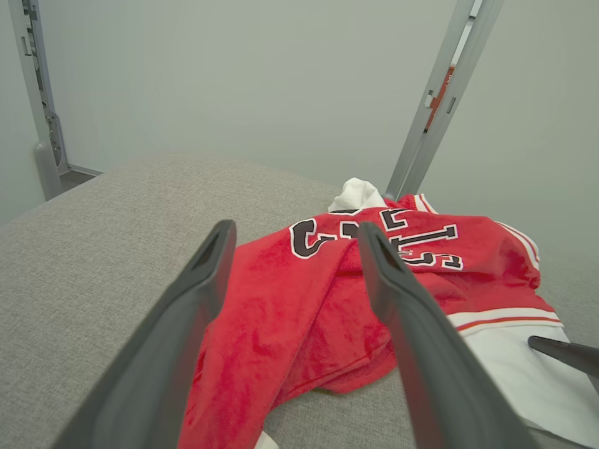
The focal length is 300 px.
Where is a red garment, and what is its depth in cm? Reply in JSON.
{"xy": [297, 337], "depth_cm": 17.7}
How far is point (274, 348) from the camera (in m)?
0.171
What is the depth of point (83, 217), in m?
0.315
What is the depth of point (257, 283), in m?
0.209
